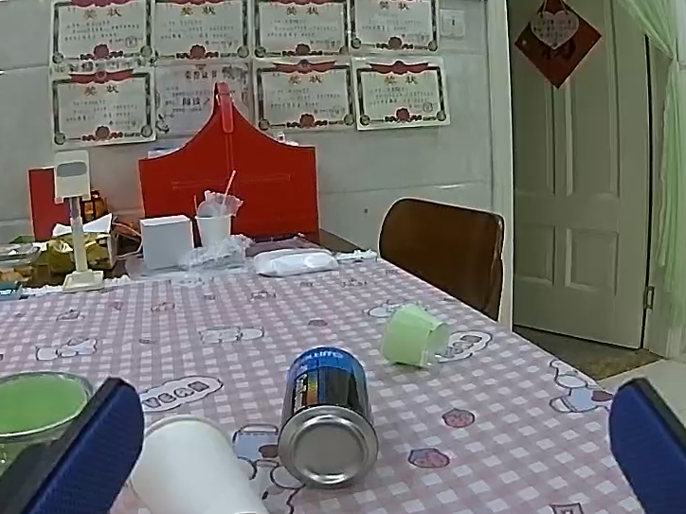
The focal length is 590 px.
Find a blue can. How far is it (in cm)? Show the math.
Pixel: (327, 439)
Opposite edges: (283, 417), (370, 417)
Size in the image = 370 - 283 = 87 px
Physical size ≈ 5.5 cm
Distance = focal length * physical size / size in the image = 590 * 5.5 / 87 = 37.3 cm
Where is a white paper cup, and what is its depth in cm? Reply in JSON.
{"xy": [189, 478], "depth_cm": 28.3}
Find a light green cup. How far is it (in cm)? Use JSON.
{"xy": [10, 414], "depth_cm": 22.0}
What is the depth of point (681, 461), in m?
0.082
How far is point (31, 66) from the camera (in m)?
1.286
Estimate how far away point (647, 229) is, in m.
2.226
